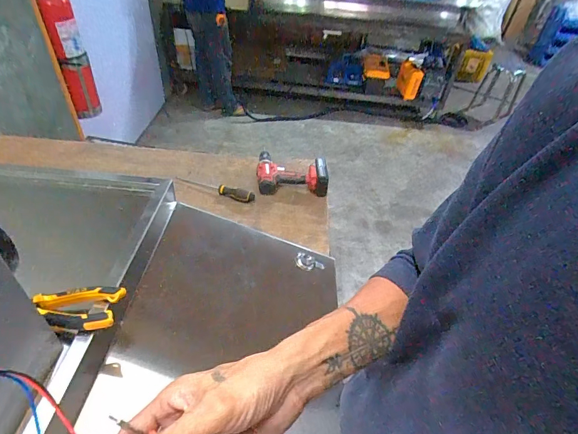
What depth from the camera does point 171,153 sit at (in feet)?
3.599

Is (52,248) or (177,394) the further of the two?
(52,248)

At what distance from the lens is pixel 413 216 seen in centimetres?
209.9

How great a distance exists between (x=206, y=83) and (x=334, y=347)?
2.243 metres

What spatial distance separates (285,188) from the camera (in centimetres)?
101.5

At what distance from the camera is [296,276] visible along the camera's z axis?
2.190 feet

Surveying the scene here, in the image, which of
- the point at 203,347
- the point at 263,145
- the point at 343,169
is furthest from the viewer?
the point at 263,145

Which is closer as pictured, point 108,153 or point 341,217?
point 108,153

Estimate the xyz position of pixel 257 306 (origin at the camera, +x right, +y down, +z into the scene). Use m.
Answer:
(-0.056, 0.161, 0.632)

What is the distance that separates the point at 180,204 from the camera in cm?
63.2

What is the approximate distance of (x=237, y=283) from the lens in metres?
0.628

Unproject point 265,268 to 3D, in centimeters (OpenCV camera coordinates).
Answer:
(-4.3, 9.5, 65.6)

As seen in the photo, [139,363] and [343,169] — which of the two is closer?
[139,363]

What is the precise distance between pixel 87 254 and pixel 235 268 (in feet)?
0.906

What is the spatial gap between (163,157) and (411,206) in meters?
1.588

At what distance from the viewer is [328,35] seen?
2649 millimetres

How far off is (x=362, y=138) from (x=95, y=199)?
2.384 metres

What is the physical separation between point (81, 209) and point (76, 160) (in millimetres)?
560

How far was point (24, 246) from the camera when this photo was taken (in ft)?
2.081

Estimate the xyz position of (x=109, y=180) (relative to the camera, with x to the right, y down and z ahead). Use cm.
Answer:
(-30.7, -6.2, 60.2)

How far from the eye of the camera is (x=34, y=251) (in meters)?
0.635

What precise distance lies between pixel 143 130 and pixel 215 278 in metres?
2.162

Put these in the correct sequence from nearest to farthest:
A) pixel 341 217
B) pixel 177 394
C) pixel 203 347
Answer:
pixel 177 394
pixel 203 347
pixel 341 217
